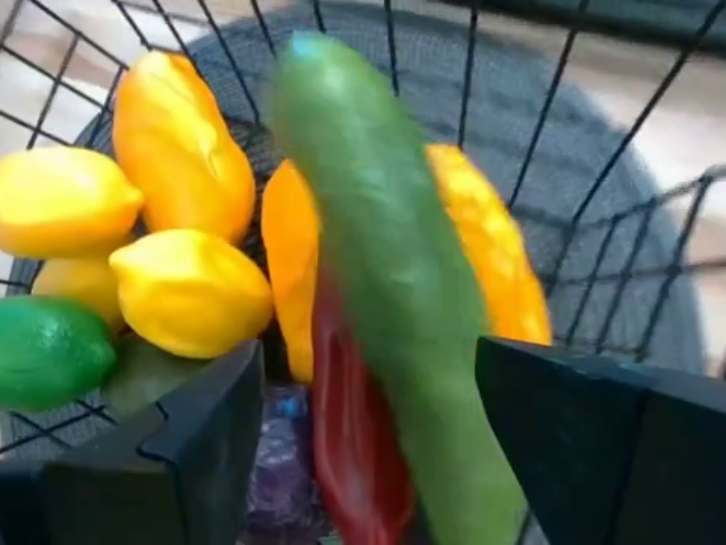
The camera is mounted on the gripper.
Which is nearer in depth, the surface at (383, 459) or the surface at (617, 507)?
=> the surface at (617, 507)
Which is nearer in depth, the surface at (632, 88) or the surface at (542, 359)?
=> the surface at (542, 359)
Which is nearer in depth, the surface at (528, 367) or the surface at (622, 112)?
=> the surface at (528, 367)
At what distance from the camera does the surface at (73, 179) appear? [centimetres]
=> 20.0 cm
